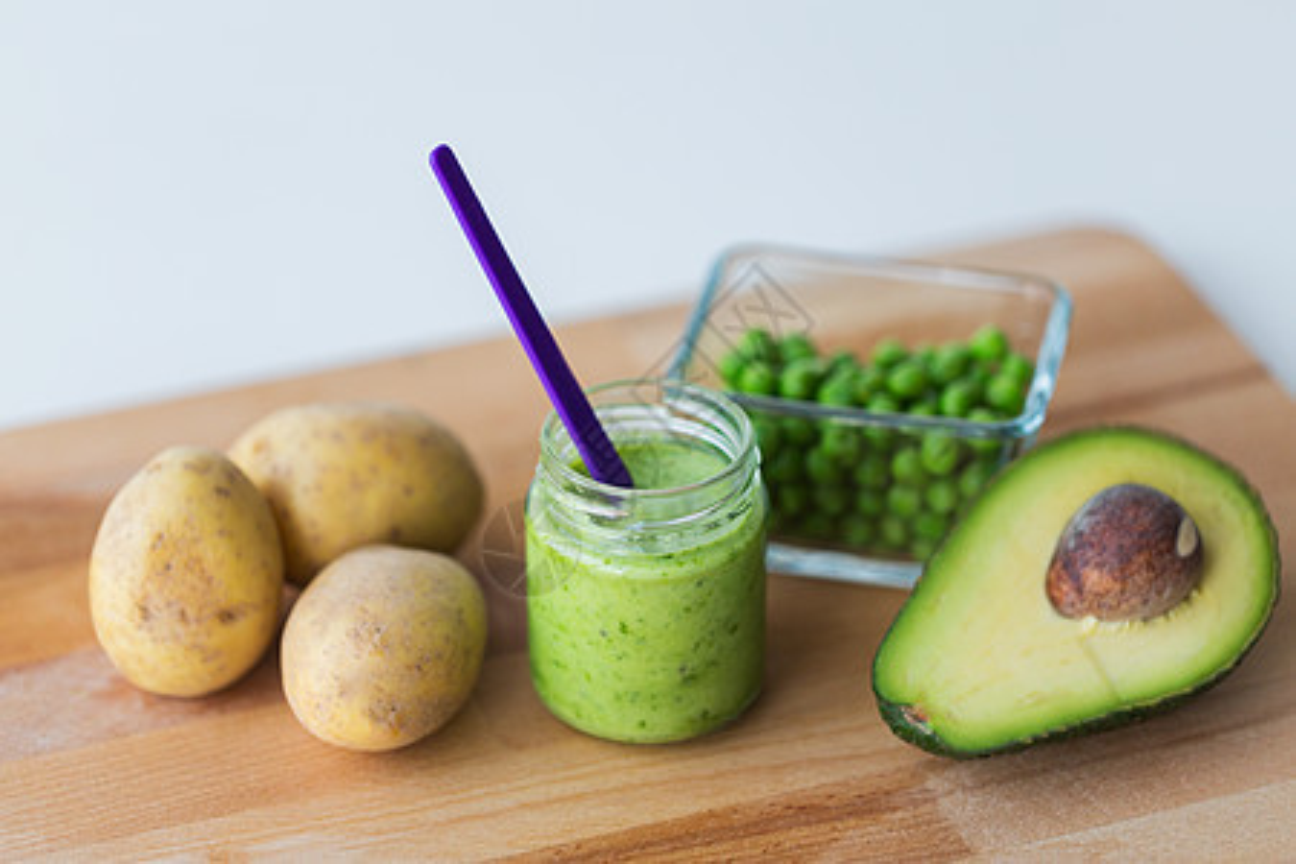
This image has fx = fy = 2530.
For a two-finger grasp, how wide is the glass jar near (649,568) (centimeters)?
6.3
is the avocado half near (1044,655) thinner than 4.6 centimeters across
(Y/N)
N
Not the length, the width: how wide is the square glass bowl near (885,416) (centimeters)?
11.1
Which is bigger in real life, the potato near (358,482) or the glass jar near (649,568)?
glass jar
